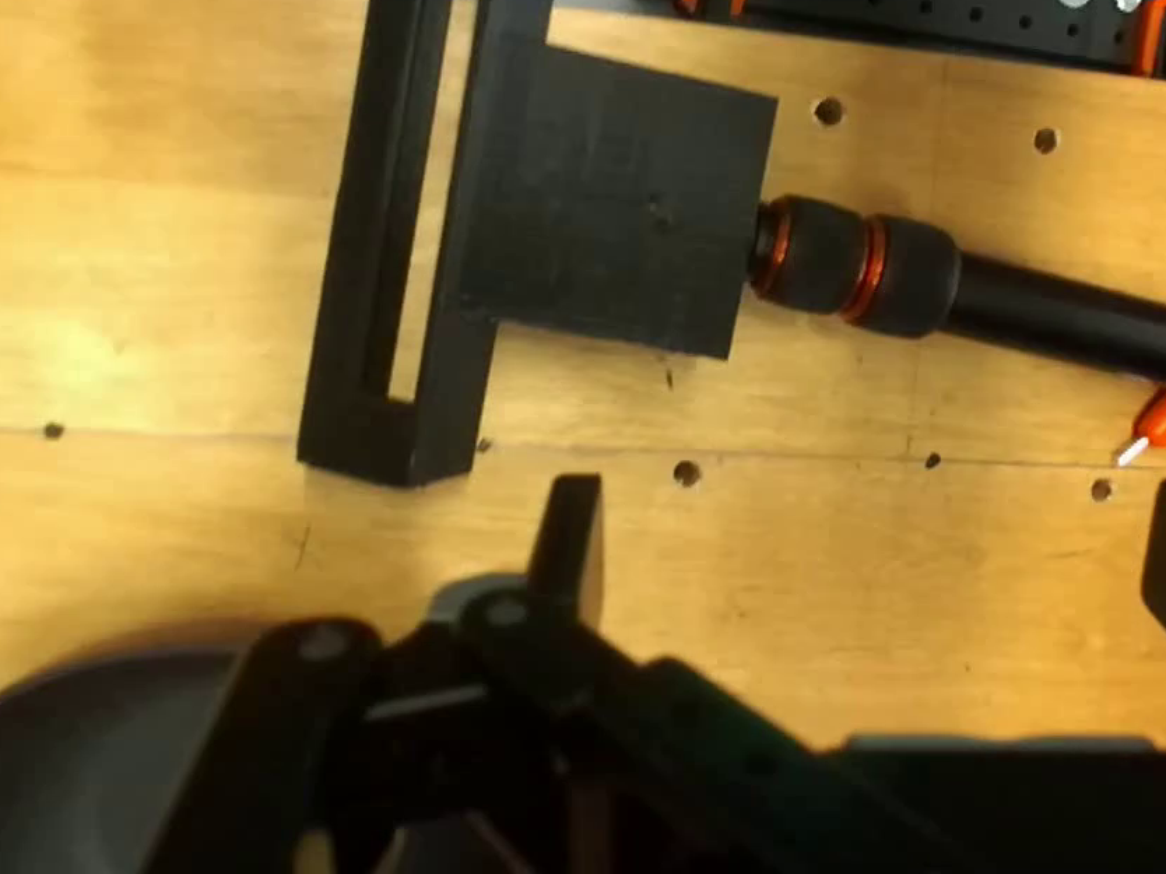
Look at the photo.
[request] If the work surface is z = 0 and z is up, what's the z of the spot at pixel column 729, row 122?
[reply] about 4.3 centimetres
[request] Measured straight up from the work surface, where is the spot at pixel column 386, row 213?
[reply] about 3.3 centimetres
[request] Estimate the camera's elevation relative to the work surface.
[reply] about 33.5 centimetres
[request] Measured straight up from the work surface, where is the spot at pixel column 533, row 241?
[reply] about 4.3 centimetres
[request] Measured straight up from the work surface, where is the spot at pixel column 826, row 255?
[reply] about 4.9 centimetres
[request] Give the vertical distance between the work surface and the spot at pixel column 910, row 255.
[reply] about 5.0 centimetres
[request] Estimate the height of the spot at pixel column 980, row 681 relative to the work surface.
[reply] about 0.0 centimetres
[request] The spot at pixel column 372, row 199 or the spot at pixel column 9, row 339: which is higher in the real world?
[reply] the spot at pixel column 372, row 199
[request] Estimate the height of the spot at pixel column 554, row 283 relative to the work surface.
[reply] about 4.3 centimetres
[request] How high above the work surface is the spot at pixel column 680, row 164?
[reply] about 4.3 centimetres
